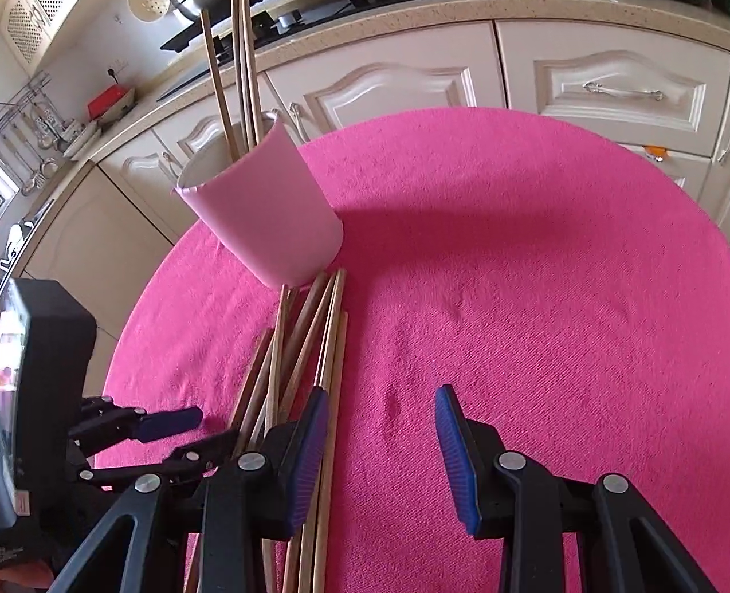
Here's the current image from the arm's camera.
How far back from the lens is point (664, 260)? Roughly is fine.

17 centimetres.

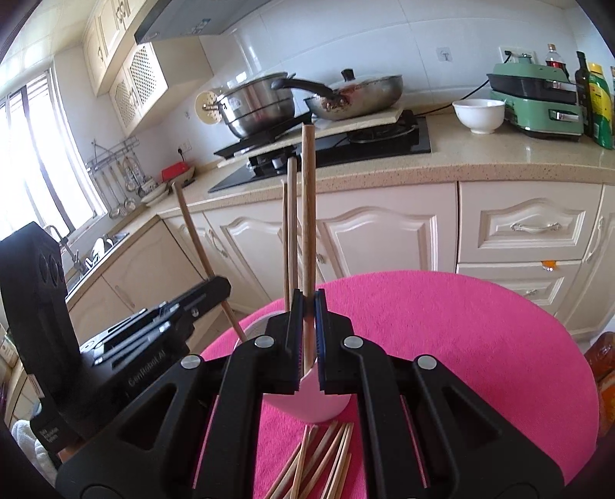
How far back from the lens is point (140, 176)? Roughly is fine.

133 centimetres.

